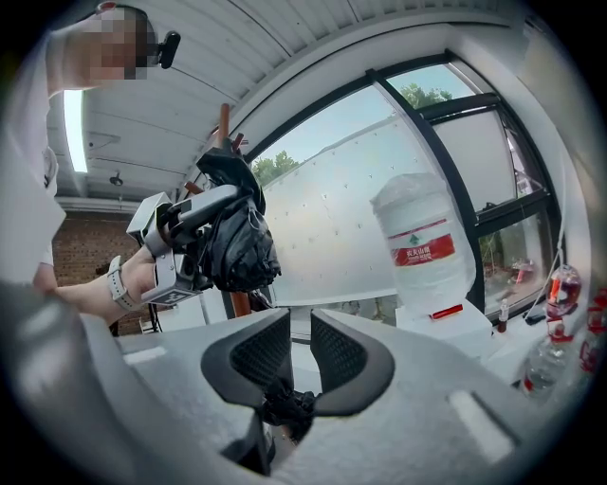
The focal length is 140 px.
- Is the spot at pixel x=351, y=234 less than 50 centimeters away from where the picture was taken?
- no
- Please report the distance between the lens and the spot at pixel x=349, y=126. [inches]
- ~38.1 inches
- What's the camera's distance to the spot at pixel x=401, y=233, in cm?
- ~37.5 centimeters
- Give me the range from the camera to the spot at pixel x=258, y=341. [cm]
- ~7.2 centimeters
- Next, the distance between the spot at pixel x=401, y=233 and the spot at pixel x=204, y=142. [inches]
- ~90.7 inches
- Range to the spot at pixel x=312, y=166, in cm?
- ~116.3 centimeters
